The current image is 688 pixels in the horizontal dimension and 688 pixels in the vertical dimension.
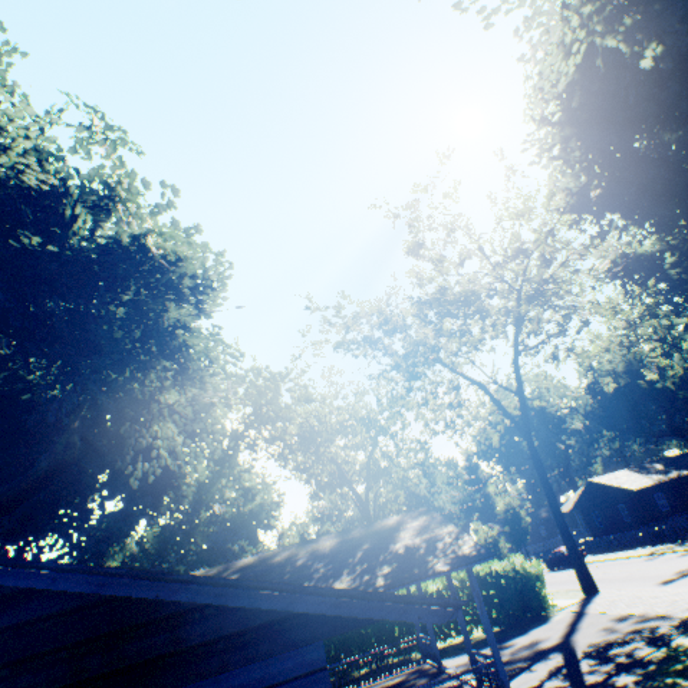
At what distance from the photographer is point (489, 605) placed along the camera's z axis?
79.6 feet

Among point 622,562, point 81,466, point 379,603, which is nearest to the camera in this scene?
point 379,603

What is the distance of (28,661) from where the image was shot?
456cm

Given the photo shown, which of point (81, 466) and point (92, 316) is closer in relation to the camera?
point (92, 316)

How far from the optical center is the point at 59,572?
14.2 ft

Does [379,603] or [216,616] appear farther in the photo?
[216,616]

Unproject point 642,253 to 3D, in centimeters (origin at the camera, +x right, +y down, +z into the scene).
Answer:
(2157, -657, 3105)

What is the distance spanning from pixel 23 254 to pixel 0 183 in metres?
2.65

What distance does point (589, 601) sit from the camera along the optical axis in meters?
23.9

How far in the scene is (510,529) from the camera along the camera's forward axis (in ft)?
187

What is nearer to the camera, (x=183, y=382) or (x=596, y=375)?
(x=183, y=382)

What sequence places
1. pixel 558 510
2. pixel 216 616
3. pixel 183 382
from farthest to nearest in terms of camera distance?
pixel 558 510 > pixel 183 382 > pixel 216 616

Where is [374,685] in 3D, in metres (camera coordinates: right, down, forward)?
(1.40, 14.22, 20.63)

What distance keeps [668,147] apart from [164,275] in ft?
85.2

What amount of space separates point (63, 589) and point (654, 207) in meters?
28.3

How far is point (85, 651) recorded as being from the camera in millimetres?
4614

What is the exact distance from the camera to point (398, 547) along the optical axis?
637 inches

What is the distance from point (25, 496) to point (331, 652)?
1632 cm

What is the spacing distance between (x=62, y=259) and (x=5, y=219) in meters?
3.33

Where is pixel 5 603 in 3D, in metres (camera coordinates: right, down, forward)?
(-3.10, 2.37, 4.74)

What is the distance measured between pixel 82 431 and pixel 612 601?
84.8 ft

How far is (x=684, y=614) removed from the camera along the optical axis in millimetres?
16391

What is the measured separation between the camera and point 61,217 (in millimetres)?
19137
